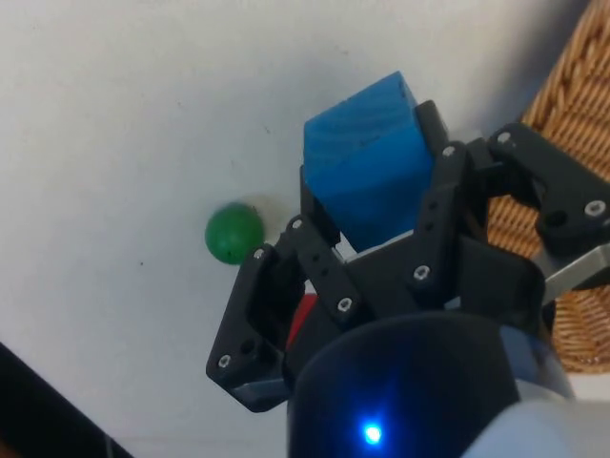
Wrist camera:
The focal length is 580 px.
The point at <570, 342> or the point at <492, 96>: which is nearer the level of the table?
point at <492, 96>

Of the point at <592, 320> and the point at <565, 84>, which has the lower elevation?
point at <592, 320>

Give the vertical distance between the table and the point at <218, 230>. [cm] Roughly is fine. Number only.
3

